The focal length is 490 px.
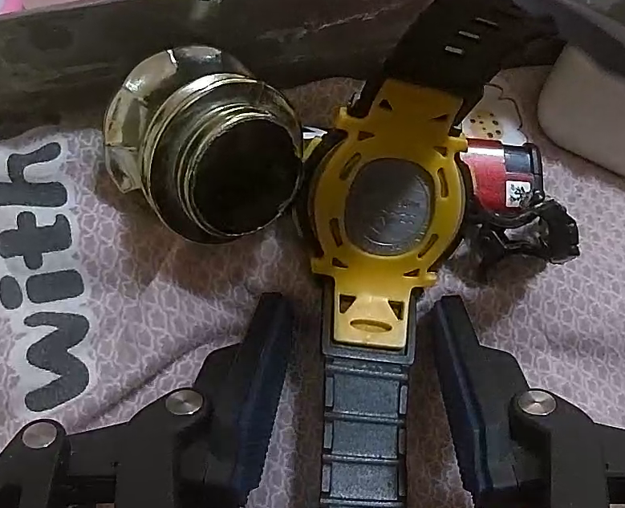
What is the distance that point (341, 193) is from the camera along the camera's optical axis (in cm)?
10.9

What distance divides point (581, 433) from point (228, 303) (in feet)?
0.255

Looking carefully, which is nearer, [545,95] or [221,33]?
[221,33]

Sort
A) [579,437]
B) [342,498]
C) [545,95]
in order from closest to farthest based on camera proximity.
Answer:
[579,437], [342,498], [545,95]

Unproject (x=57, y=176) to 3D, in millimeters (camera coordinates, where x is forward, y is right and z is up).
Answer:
(111, -64, 17)

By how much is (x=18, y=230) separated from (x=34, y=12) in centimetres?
5.1

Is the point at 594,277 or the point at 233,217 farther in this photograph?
the point at 594,277

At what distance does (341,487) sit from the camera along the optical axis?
0.304 ft

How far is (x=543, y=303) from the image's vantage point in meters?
0.119

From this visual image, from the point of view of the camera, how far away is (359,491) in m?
0.092

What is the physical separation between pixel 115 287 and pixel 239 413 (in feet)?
0.145

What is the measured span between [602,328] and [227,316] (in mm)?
97

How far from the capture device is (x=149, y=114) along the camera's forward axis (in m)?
0.092

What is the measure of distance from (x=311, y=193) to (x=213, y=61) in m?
0.036

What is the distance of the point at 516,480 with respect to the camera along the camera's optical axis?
0.067 metres

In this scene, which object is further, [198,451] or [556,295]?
[556,295]

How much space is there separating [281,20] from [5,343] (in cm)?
9.9

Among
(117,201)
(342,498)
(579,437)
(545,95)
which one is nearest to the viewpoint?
(579,437)

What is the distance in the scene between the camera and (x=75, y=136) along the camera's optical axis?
115 mm

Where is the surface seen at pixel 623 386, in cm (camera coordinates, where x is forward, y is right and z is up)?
(11.3, 8.3, -4.0)

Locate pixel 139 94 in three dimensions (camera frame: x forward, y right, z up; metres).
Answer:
(0.094, -0.037, 0.032)

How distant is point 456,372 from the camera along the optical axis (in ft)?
0.295

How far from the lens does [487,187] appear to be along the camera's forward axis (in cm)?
12.6
